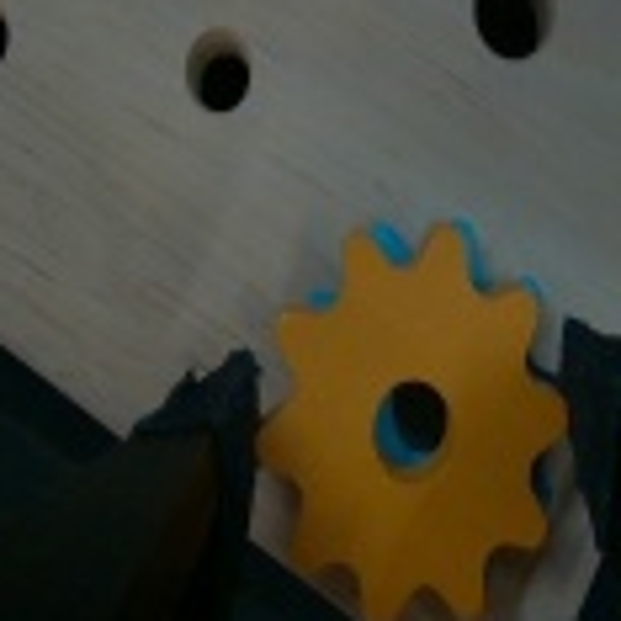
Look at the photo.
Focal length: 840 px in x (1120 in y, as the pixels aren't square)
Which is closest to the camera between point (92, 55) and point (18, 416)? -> point (92, 55)
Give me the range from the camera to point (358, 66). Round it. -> 6 inches
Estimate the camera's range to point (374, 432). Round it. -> 6 inches
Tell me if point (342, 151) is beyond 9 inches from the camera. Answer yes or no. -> no
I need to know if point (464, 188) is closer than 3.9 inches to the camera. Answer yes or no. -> no
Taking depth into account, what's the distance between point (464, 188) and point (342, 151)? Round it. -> 1 inch
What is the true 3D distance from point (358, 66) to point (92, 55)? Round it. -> 2 inches
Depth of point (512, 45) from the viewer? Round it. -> 7 inches
